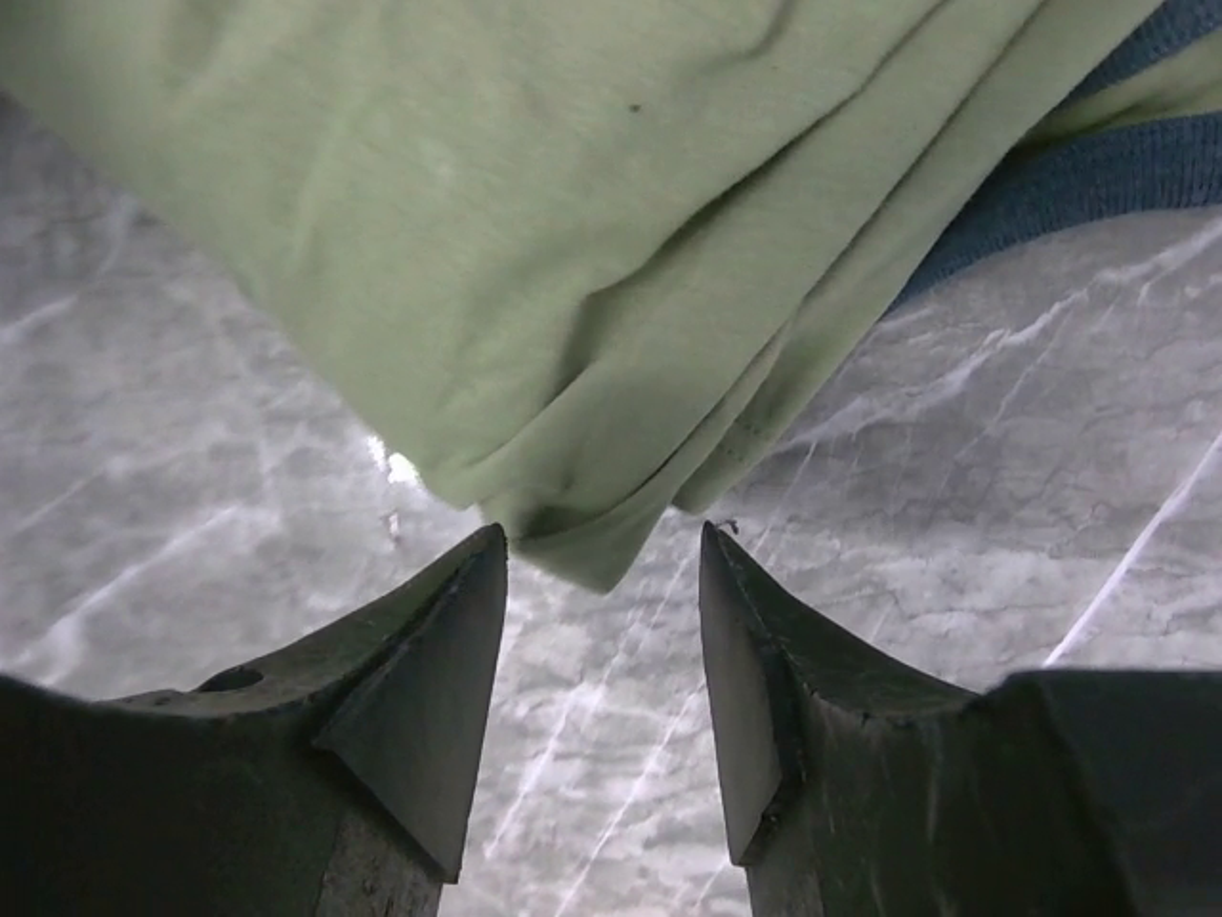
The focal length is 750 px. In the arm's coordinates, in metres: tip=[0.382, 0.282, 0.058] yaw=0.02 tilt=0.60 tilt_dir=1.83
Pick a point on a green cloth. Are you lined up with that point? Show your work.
Green cloth: at (575, 239)
Where the gripper would land if it went straight down: (603, 539)
Offset right in the picture ≈ -0.003 m
Offset up in the picture ≈ 0.058 m
Picture right, in the arm's axes = (cos(yaw), sin(yaw)) = (cos(0.02), sin(0.02)) = (1.000, 0.020)
Picture up, in the arm's axes = (-sin(yaw), cos(yaw)) = (-0.020, 1.000)
Move = offset right · picture right + offset up · picture up = -0.003 · (1.000, 0.020) + 0.058 · (-0.020, 1.000) = (-0.004, 0.058) m
New position = tip + move = (0.382, 0.282) + (-0.004, 0.058) = (0.378, 0.340) m
Length of the move = √((-0.004)² + 0.058²) = 0.058 m
Lined up (within 0.02 m)? 0.058 ≥ 0.02, so no
